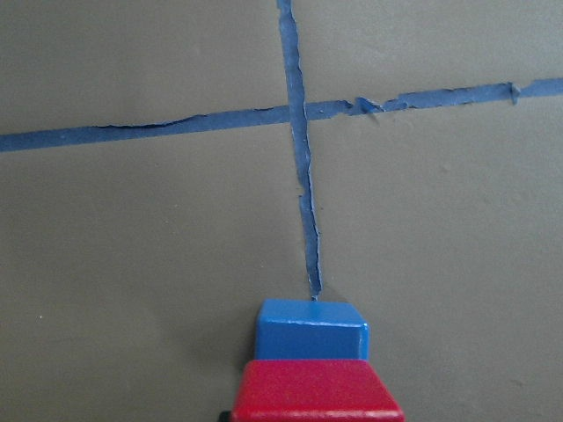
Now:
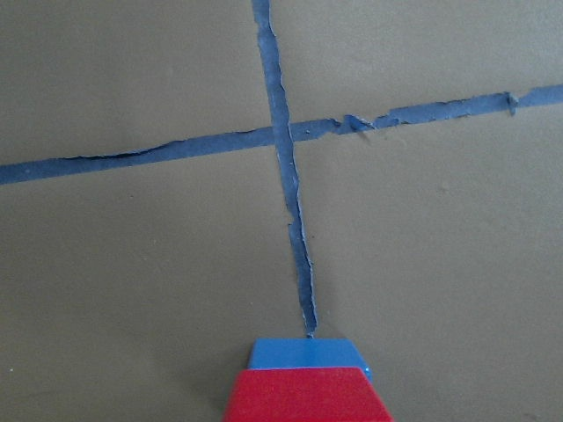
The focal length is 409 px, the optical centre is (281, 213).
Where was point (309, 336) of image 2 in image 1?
[313, 298]
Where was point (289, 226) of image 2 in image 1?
[300, 197]
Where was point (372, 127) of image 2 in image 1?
[382, 109]
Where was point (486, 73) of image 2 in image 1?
[491, 64]
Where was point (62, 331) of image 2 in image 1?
[88, 283]
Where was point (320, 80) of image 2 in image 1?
[335, 64]
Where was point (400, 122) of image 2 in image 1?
[408, 106]
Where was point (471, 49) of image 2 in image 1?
[478, 41]
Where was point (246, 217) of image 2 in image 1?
[261, 188]
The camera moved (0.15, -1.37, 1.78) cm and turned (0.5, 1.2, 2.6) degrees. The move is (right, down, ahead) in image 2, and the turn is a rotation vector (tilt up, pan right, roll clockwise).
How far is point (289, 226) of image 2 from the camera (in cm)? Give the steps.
Match in image 1: (300, 197)
Lens distortion: small
Corrected for the turn = (300, 197) rotated by (-0.5, -1.2, -2.6) degrees = (291, 200)
Disparity in y = 200 - 226 = -26 px
Pixels from centre = 200 - 213 = -13 px
Depth = (focal length * move down - pixels from centre * move ahead) / disparity = (409 * (-1.37) - (-13) * 1.78) / (-26) = (-560.33 - (-23.14)) / (-26) = -537.19 / (-26) = 20.7 cm
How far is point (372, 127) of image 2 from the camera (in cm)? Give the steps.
Match in image 1: (382, 109)
Lens distortion: small
Corrected for the turn = (382, 109) rotated by (-0.5, -1.2, -2.6) degrees = (368, 109)
Disparity in y = 109 - 127 = -18 px
Pixels from centre = 109 - 213 = -104 px
Depth = (focal length * move down - pixels from centre * move ahead) / disparity = (409 * (-1.37) - (-104) * 1.78) / (-18) = (-560.33 - (-185.12)) / (-18) = -375.21 / (-18) = 20.8 cm
